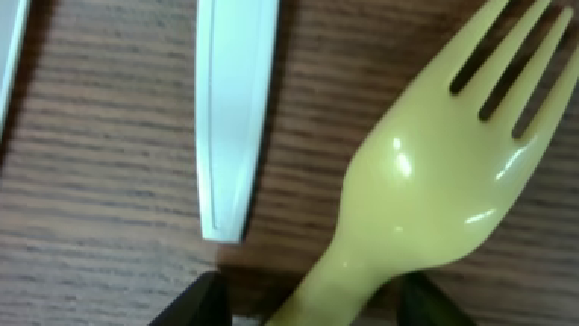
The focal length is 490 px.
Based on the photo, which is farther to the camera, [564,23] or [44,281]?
[44,281]

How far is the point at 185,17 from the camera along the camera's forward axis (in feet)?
0.285

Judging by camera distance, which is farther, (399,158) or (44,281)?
(44,281)

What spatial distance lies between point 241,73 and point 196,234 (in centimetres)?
3.4

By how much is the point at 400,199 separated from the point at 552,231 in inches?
1.35

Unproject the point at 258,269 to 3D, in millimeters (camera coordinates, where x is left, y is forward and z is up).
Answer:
(6, 101, -21)

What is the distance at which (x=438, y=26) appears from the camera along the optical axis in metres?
0.082

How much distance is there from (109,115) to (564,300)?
0.312 ft

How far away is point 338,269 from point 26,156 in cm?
6.4

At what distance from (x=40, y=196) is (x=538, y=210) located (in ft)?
0.318

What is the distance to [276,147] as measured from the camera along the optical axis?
93 millimetres

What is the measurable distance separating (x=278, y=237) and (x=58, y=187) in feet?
0.146

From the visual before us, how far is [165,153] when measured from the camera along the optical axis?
9.6 cm

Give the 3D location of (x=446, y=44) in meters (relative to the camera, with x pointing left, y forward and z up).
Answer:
(-0.026, 0.080, 0.020)

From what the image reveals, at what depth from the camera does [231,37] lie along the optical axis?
0.086 m

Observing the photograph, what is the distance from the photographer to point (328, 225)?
9.6 cm

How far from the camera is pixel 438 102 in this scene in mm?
78

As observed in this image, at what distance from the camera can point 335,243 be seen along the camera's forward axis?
91mm

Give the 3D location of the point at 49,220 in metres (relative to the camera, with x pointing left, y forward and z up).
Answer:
(0.048, 0.103, -0.011)

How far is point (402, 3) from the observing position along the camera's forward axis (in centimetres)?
8.2
